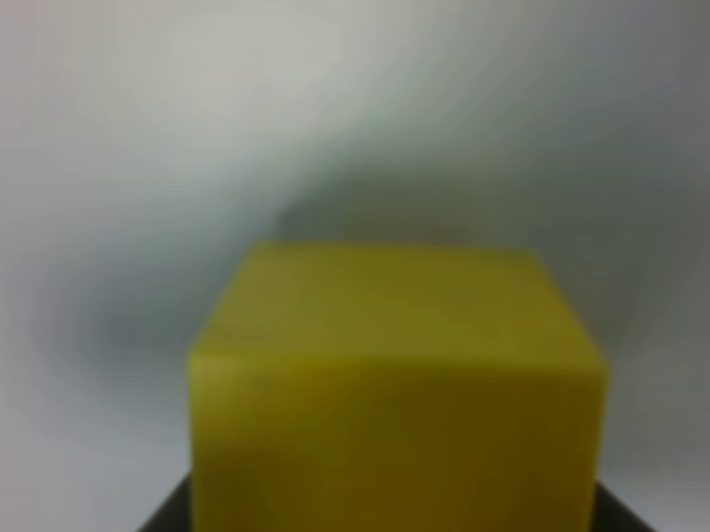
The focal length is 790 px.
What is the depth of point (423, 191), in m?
0.114
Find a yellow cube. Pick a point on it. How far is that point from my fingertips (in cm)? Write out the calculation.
Where the fingertips would meet: at (370, 495), depth ≈ 12.0 cm
Yellow cube: at (397, 399), depth ≈ 8.0 cm
Ahead = object depth - fingertip depth = 8.0 - 12.0 = -4.0 cm
Right of the fingertips ≈ 0.1 cm
Down from the fingertips ≈ -2.0 cm
Total distance = √(ahead² + right² + down²) = √((-4.0)² + 0.1² + (-2.0)²) = 4.5 cm
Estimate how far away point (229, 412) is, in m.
0.081
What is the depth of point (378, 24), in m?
0.105
